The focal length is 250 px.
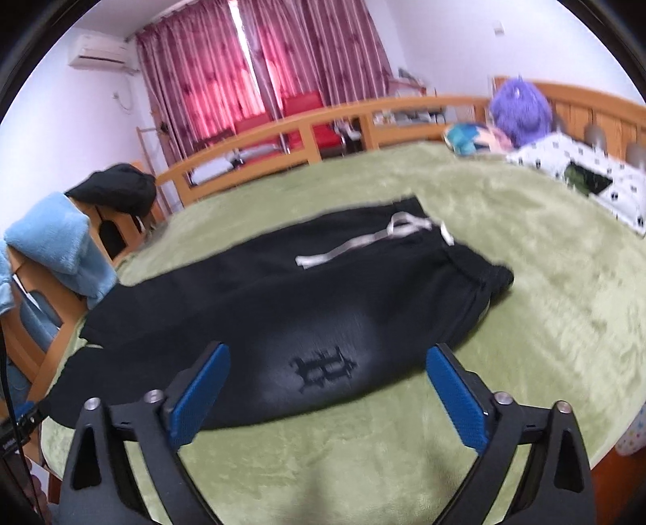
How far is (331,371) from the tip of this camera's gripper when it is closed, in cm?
13.2

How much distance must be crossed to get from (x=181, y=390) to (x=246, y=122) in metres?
2.444

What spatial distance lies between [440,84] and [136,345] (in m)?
2.427

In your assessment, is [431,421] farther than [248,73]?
No

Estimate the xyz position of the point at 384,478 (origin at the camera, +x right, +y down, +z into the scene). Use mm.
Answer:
(47, 171, 153)

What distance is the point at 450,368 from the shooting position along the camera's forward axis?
8.3 centimetres

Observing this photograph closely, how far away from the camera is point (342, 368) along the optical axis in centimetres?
24.5

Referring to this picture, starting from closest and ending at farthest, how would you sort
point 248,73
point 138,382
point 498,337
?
point 498,337 < point 138,382 < point 248,73

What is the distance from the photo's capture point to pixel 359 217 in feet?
1.601

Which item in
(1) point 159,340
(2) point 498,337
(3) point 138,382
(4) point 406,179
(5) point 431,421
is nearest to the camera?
(5) point 431,421

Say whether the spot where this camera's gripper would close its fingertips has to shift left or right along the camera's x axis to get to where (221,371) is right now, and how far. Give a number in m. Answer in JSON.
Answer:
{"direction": "left", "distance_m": 0.047}

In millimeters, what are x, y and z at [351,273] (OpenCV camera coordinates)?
(30, -2, 327)

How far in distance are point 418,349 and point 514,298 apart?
0.552 feet

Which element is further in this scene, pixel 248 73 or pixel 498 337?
pixel 248 73

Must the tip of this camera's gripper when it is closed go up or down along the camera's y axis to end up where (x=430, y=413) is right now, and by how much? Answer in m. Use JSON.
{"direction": "down", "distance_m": 0.093}

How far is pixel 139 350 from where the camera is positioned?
1.071 ft

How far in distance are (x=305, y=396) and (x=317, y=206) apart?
54.0 cm

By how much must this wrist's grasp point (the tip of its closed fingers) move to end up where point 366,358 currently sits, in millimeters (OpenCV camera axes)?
(38, 50, 117)

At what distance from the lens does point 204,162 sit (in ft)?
3.187

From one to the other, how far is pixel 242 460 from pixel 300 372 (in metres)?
0.118

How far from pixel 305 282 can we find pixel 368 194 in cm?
42.7

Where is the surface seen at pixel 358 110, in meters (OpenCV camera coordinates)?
(0.131, -0.727, 0.919)

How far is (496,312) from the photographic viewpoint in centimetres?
26.0

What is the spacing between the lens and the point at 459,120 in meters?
1.268

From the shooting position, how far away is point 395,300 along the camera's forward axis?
0.289 meters

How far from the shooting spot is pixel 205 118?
1863 millimetres
